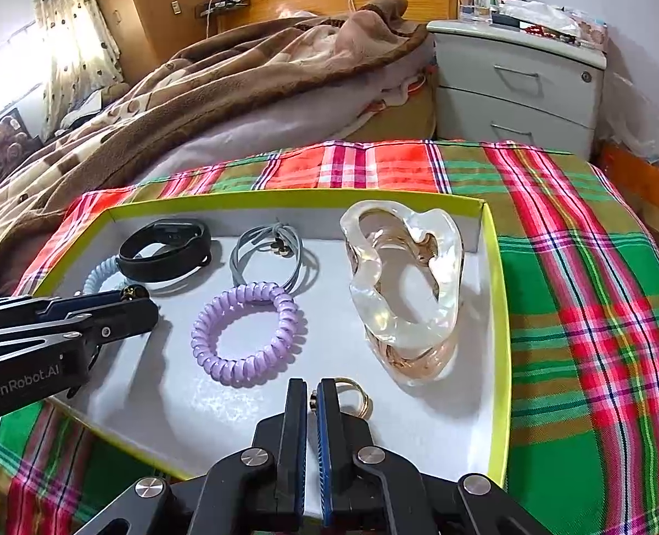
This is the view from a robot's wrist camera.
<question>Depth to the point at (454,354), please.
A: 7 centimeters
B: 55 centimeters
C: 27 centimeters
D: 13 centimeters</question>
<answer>D</answer>
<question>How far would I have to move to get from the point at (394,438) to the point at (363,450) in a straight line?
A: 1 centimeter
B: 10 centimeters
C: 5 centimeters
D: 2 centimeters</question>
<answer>C</answer>
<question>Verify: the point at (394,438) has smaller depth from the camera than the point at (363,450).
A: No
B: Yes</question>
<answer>A</answer>
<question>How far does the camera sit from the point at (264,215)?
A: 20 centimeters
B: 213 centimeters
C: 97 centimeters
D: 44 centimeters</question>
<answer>A</answer>
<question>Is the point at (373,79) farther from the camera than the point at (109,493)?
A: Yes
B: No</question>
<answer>A</answer>
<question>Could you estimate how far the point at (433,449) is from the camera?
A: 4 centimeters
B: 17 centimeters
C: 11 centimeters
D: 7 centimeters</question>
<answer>C</answer>
